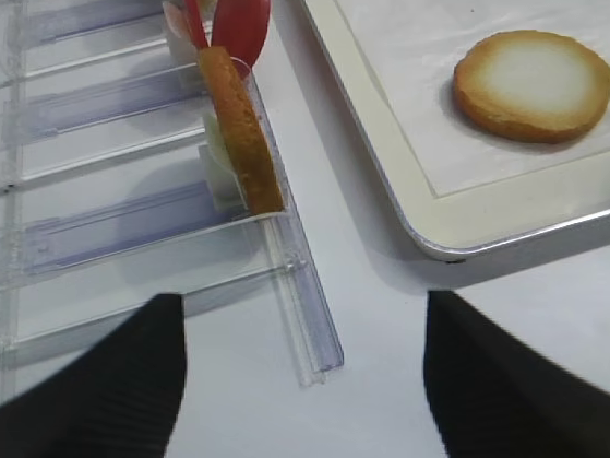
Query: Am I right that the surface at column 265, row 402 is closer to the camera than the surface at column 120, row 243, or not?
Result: Yes.
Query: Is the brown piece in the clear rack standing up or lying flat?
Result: It is standing upright in the rack.
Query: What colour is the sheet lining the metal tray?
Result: White
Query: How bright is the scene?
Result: Bright and evenly lit
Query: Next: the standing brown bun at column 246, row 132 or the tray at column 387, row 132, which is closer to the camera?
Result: The standing brown bun.
